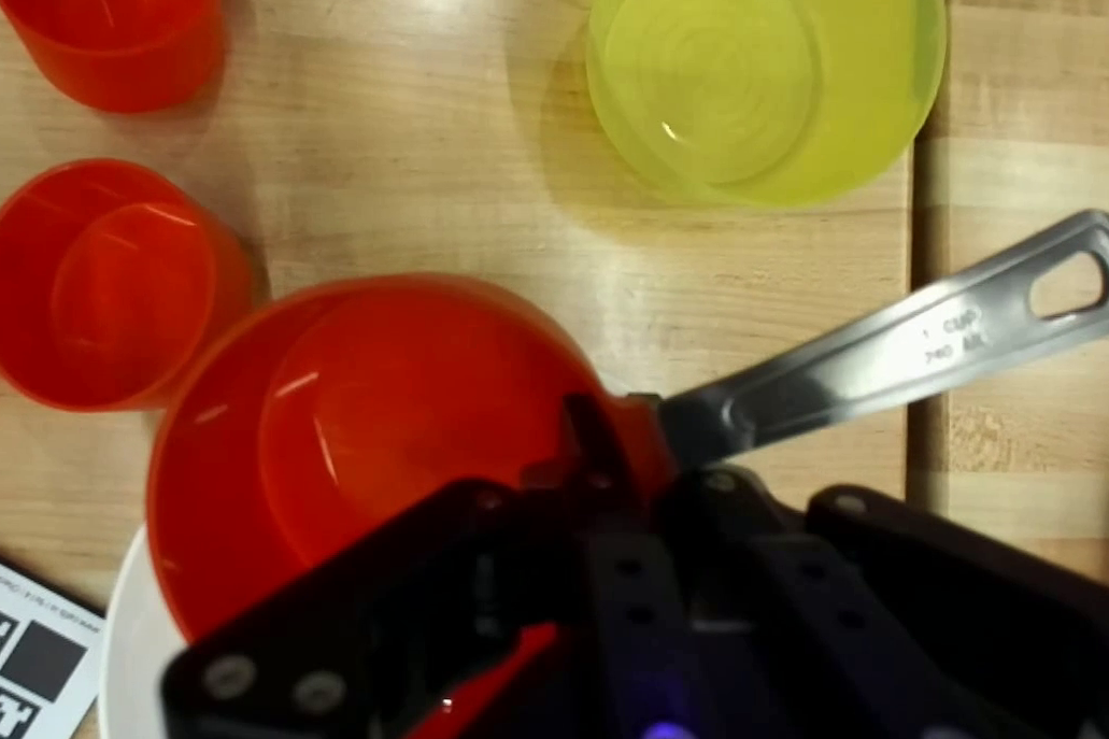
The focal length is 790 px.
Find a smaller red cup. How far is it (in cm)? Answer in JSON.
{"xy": [76, 29], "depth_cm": 25.2}
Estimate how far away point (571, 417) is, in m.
0.156
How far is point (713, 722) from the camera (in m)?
0.072
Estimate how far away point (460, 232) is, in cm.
28.1
